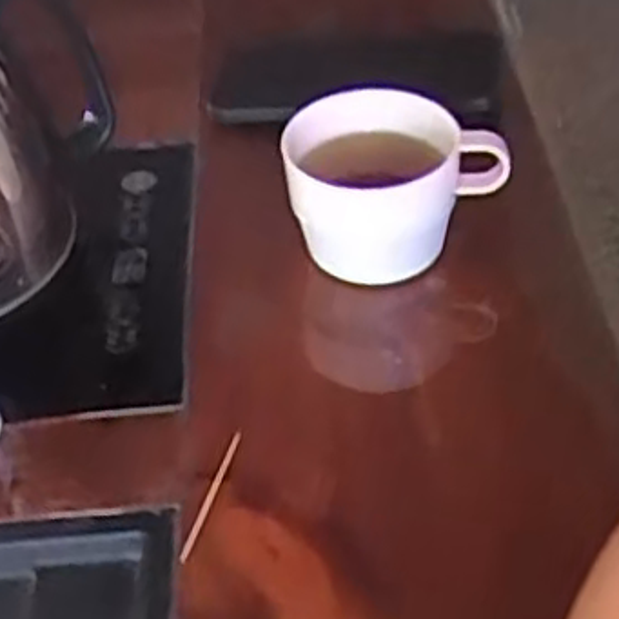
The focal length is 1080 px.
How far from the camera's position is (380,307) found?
1.648 ft

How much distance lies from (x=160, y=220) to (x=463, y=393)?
0.661 feet

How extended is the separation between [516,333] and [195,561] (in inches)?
7.12

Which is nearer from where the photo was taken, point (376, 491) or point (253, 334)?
point (376, 491)

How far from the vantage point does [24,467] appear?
43.7 centimetres

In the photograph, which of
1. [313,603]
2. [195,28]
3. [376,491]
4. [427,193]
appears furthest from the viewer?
[195,28]

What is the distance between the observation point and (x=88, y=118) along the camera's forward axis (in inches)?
21.41

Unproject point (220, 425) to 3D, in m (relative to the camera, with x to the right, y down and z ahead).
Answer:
(-0.036, 0.047, 0.440)

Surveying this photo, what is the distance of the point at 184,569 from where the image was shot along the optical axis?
0.39m

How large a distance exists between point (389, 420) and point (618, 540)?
143mm

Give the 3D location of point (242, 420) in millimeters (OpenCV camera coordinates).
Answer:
(-27, 45, 442)

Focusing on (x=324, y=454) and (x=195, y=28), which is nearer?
(x=324, y=454)

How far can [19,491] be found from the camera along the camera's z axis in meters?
0.43

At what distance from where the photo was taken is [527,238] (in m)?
0.50

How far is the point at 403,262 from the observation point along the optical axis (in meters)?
0.49

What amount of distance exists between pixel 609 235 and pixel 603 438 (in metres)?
1.15

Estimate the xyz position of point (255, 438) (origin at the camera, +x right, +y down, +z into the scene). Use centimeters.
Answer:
(-2.2, 5.2, 43.5)

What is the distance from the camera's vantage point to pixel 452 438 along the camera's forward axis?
439 millimetres

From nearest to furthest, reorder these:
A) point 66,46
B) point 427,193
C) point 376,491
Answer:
point 376,491
point 427,193
point 66,46

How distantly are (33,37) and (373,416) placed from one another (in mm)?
235

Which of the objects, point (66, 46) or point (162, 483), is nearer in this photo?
point (162, 483)

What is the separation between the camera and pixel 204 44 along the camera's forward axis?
2.354 feet

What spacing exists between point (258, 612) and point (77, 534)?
8.2cm
